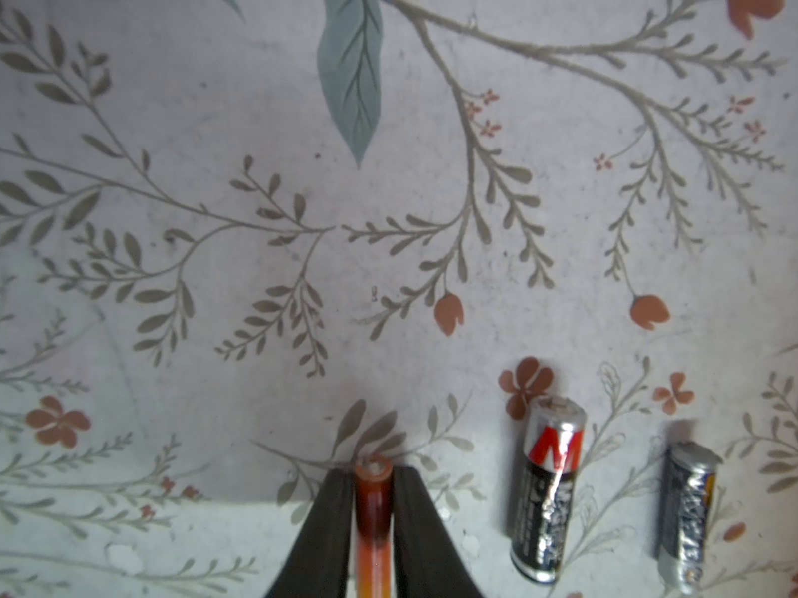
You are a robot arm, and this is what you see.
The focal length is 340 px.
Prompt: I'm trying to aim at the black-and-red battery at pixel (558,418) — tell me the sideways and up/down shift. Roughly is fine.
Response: Right by 5 cm, up by 2 cm

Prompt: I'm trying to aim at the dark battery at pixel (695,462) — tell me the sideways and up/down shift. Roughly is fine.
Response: Right by 9 cm, up by 0 cm

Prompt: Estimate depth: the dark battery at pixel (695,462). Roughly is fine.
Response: 10 cm

